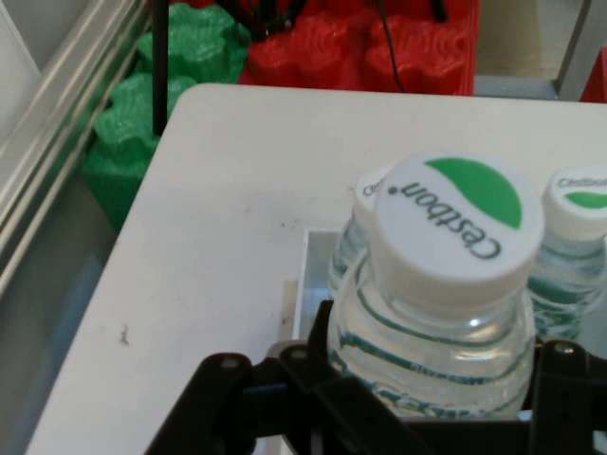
Query: Estimate the depth separation of pixel <587, 191> relative to pixel <196, 427>.
A) 14.5 centimeters B) 29.0 centimeters
Result: A) 14.5 centimeters
Query: Estimate the depth separation of pixel <533, 73> relative to pixel <146, 106>.
A) 40.1 centimeters B) 15.6 centimeters C) 64.2 centimeters D) 25.0 centimeters
Result: C) 64.2 centimeters
Query: Depth reading at pixel <101, 33>?
A) 116.7 centimeters B) 72.4 centimeters C) 302.7 centimeters D) 187.9 centimeters
Result: B) 72.4 centimeters
Query: I need the actual distance from pixel <399, 90> to pixel <101, 33>, not the on-screen one.
A) 21.1 centimeters B) 67.7 centimeters C) 37.8 centimeters
Result: C) 37.8 centimeters
Query: Check whether the distance from the camera to pixel <399, 90> is below 100 centimeters.
A) Yes B) No
Result: A) Yes
Query: What's the range from the camera to pixel <42, 316>?
A) 76.6 centimeters B) 44.1 centimeters
Result: A) 76.6 centimeters
